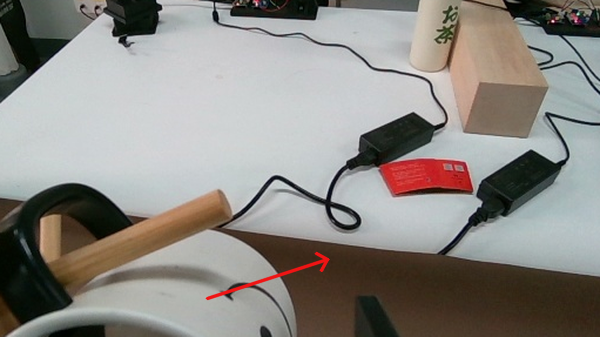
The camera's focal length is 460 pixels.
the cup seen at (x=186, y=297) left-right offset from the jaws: left by 1.1 centimetres
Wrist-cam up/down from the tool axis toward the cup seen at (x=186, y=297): up
